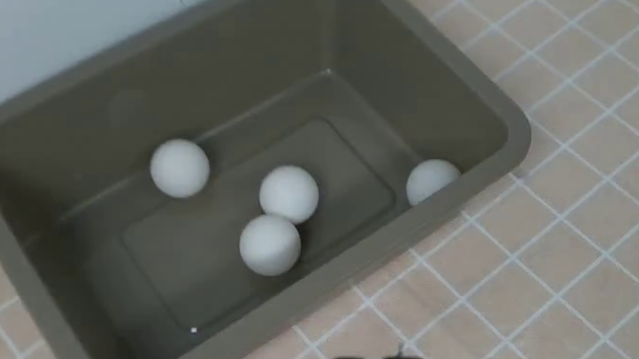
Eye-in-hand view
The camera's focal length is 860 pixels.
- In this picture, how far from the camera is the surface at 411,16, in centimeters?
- 58.2 cm.
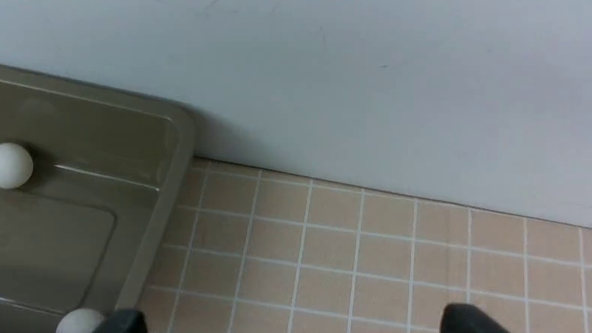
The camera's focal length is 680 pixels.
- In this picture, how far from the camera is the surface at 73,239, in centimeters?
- 57.9 cm.
